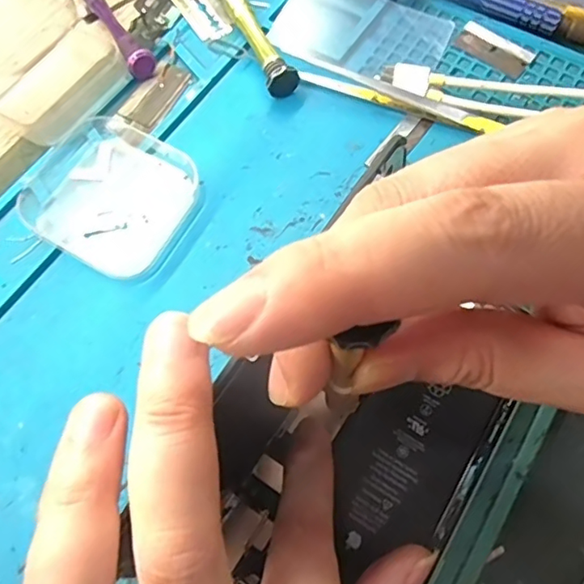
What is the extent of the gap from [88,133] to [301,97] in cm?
10.4

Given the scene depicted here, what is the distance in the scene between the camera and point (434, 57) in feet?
0.911

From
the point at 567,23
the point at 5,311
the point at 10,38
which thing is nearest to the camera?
the point at 5,311

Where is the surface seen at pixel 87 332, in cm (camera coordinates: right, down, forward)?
(-8.4, 1.6, 23.2)

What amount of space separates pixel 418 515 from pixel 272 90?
0.197 meters

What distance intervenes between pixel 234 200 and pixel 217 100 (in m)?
0.058

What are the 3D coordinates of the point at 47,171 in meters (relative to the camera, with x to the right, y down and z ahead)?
(-0.114, -0.056, 0.259)

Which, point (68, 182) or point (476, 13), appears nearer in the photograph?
point (68, 182)

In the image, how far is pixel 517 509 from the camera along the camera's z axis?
19.8cm

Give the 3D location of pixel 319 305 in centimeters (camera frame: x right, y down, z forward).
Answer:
(0.4, 0.2, 8.4)

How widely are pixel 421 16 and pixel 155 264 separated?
188 millimetres

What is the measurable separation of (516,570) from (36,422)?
18.3cm

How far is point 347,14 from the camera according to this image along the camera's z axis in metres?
0.289

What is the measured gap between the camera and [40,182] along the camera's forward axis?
257mm

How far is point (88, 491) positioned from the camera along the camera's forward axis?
12.4cm

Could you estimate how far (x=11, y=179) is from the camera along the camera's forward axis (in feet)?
0.869

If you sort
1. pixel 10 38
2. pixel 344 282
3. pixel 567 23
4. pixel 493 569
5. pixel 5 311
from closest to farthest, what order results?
1. pixel 344 282
2. pixel 493 569
3. pixel 5 311
4. pixel 567 23
5. pixel 10 38

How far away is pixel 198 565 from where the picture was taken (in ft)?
0.387

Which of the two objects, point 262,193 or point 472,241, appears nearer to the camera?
point 472,241

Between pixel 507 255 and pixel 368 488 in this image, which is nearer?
pixel 507 255

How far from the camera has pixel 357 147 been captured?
26.1cm

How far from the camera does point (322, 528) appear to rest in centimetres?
16.7

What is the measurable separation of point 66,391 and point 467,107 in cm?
21.7
